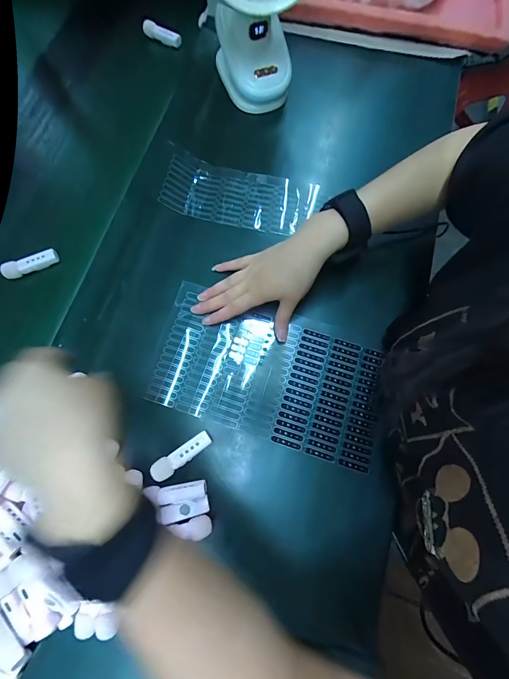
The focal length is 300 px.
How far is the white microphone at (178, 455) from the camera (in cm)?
31.0
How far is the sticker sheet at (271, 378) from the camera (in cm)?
34.2
